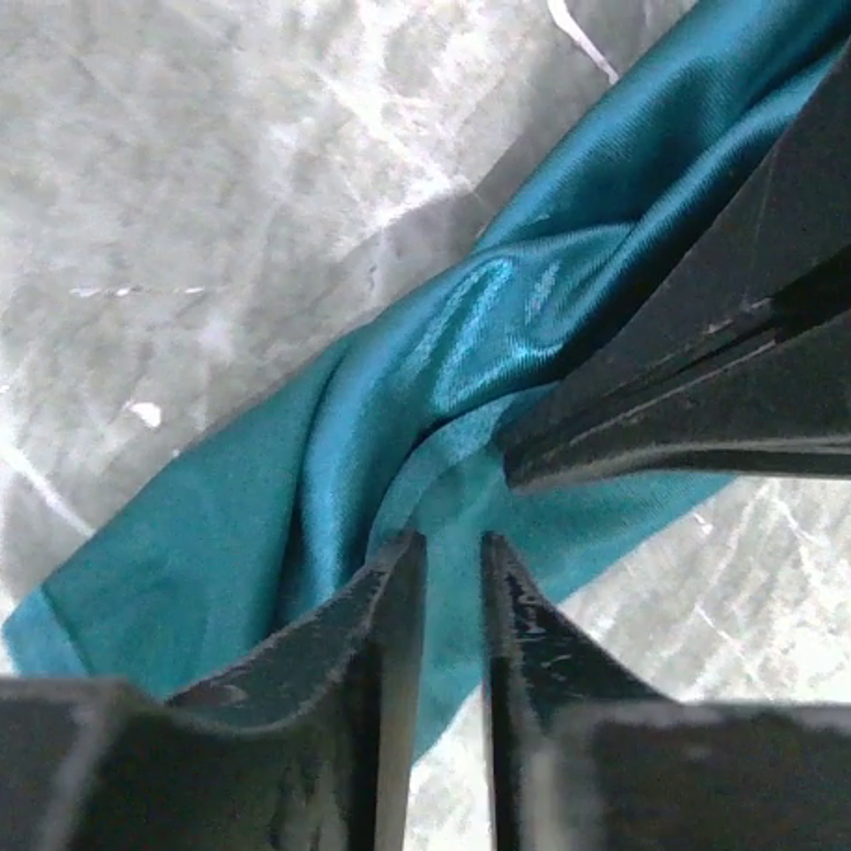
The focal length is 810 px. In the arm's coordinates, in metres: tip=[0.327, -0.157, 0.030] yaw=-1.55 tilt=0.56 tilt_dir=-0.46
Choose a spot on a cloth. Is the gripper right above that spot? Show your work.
Cloth: pixel (356, 460)
Spot straight below the gripper: (437, 519)
Error right in the image ≈ -0.018 m
Error up in the image ≈ 0.020 m
Image right, in the arm's axes = (cos(yaw), sin(yaw)) = (cos(-1.55), sin(-1.55)) = (0.021, -1.000)
Image up, in the arm's axes = (-sin(yaw), cos(yaw)) = (1.000, 0.021)
Move = error right × image right + error up × image up = -0.018 × (0.021, -1.000) + 0.020 × (1.000, 0.021) = (0.020, 0.018) m
New position = tip + move = (0.327, -0.157) + (0.020, 0.018) = (0.347, -0.139) m
Distance to move = √(0.020² + 0.018²) = 0.027 m
Lined up (within 0.02 m)? 0.027 ≥ 0.02, so no
